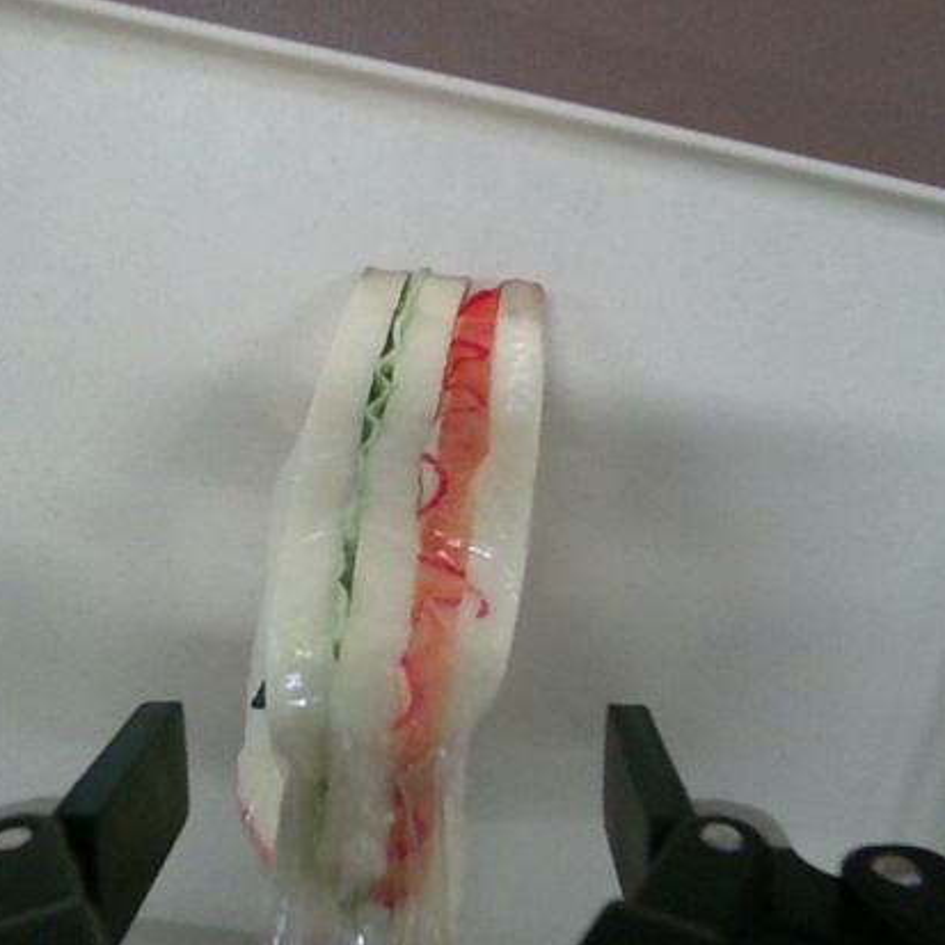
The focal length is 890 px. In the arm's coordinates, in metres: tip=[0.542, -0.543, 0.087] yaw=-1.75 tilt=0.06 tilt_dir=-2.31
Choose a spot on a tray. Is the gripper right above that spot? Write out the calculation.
Tray: pixel (3, 300)
Where the gripper would land: (400, 730)
Error right in the picture ≈ -0.097 m
Error up in the picture ≈ 0.077 m
Picture right, in the arm's axes = (cos(yaw), sin(yaw)) = (cos(-1.75), sin(-1.75)) = (-0.178, -0.984)
Picture up, in the arm's axes = (-sin(yaw), cos(yaw)) = (0.984, -0.178)
Move = error right × picture right + error up × picture up = -0.097 × (-0.178, -0.984) + 0.077 × (0.984, -0.178) = (0.093, 0.082) m
New position = tip + move = (0.542, -0.543) + (0.093, 0.082) = (0.635, -0.461) m
Distance to move = √(0.093² + 0.082²) = 0.124 m
Lined up (within 0.02 m)? 0.124 ≥ 0.02, so no
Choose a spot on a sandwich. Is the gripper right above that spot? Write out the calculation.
Sandwich: pixel (401, 598)
Where the gripper would land: (400, 730)
Error right in the picture ≈ 0.001 m
Error up in the picture ≈ 0.027 m
Picture right, in the arm's axes = (cos(yaw), sin(yaw)) = (cos(-1.75), sin(-1.75)) = (-0.178, -0.984)
Picture up, in the arm's axes = (-sin(yaw), cos(yaw)) = (0.984, -0.178)
Move = error right × picture right + error up × picture up = 0.001 × (-0.178, -0.984) + 0.027 × (0.984, -0.178) = (0.026, -0.006) m
New position = tip + move = (0.542, -0.543) + (0.026, -0.006) = (0.568, -0.549) m
Distance to move = √(0.026² + (-0.006)²) = 0.027 m
Lined up (within 0.02 m)? 0.027 ≥ 0.02, so no
